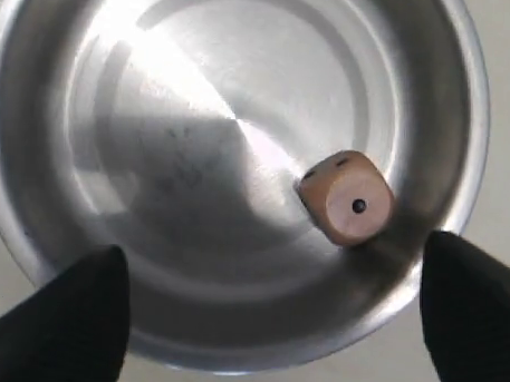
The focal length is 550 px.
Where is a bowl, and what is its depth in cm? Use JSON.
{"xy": [180, 55], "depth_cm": 23.4}
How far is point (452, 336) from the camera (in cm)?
10.4
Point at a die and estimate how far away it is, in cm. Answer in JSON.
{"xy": [346, 195], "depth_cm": 21.0}
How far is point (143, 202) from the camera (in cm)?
23.3
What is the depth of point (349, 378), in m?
0.243
